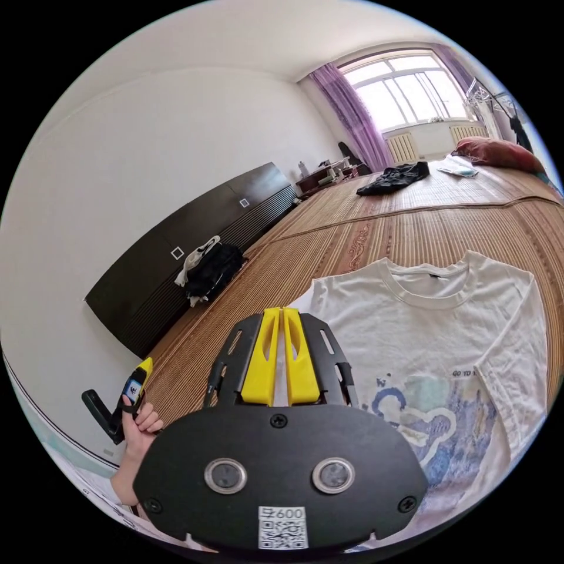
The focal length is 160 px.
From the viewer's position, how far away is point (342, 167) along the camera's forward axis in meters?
1.926

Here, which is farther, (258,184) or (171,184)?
(258,184)

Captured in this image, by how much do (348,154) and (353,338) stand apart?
4346mm

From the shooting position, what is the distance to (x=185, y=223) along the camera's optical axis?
1158 millimetres

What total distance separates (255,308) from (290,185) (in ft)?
6.029

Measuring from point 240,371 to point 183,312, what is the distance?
132.1 cm

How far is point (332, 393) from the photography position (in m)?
0.057

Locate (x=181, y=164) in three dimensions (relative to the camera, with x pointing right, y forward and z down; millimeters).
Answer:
(-952, 1113, -1174)

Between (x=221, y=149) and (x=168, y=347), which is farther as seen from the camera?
(x=221, y=149)

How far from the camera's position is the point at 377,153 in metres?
2.403

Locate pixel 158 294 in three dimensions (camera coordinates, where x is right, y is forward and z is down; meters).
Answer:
(-0.936, 1.041, 0.034)

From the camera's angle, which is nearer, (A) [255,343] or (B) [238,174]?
(A) [255,343]

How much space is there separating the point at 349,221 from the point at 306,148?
8.131 ft

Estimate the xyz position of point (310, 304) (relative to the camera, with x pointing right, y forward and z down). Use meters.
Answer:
(0.069, 0.402, 0.035)

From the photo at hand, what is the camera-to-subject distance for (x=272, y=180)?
1660mm

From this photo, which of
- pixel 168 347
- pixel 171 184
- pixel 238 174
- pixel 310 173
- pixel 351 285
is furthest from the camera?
pixel 310 173

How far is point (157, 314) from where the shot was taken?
40.71 inches

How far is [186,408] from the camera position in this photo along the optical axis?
0.361 meters

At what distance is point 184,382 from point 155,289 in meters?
0.899

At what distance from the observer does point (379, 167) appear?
2.632 m

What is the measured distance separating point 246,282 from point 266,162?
1.768 metres

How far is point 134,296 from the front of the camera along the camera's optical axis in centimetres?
93.7

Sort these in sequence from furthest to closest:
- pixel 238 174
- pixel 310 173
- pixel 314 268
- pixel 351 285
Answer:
1. pixel 310 173
2. pixel 238 174
3. pixel 314 268
4. pixel 351 285
